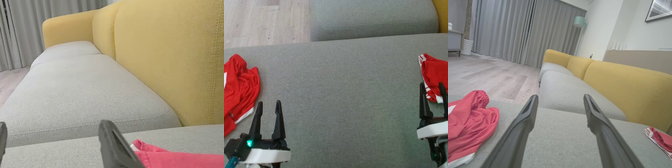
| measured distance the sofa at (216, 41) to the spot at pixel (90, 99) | 13 inches |
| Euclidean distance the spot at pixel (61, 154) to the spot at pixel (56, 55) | 59 inches |
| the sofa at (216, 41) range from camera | 23 inches |
